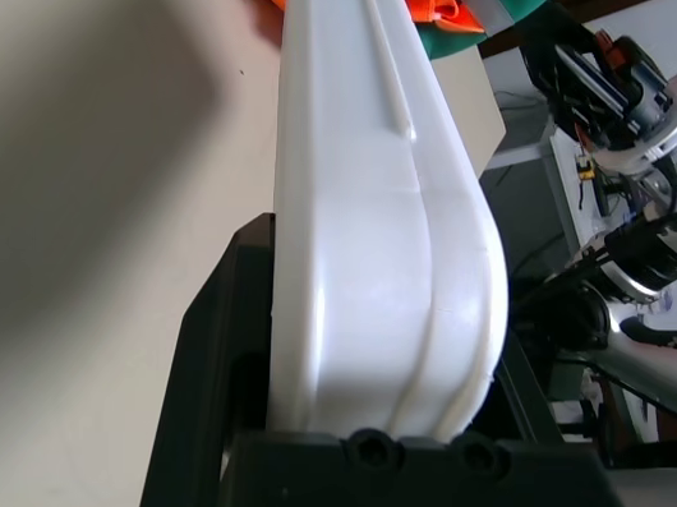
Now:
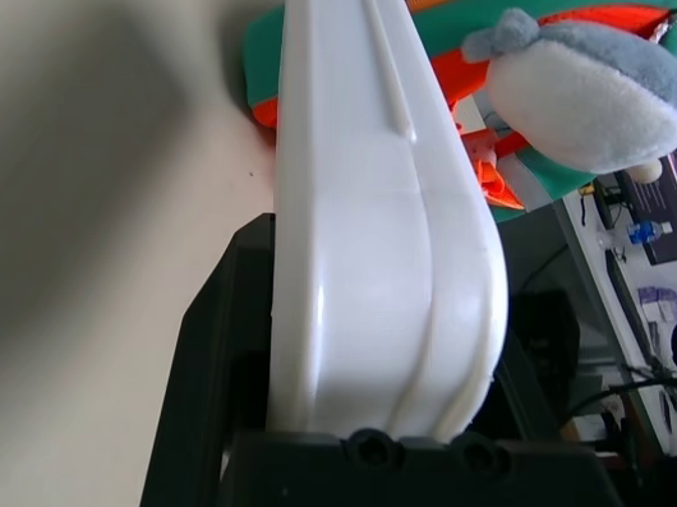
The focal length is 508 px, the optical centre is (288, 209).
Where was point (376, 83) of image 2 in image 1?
on the gripper
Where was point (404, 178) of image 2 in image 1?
on the gripper
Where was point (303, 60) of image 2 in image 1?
on the gripper
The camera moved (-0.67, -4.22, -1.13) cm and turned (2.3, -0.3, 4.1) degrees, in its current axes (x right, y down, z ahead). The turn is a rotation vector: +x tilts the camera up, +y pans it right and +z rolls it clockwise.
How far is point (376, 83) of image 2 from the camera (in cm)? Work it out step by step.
Match in image 1: it moves with the camera, so can't triangulate
Estimated depth ≈ 9.9 cm
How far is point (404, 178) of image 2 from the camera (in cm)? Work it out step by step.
Match in image 1: it moves with the camera, so can't triangulate
Estimated depth ≈ 8.2 cm
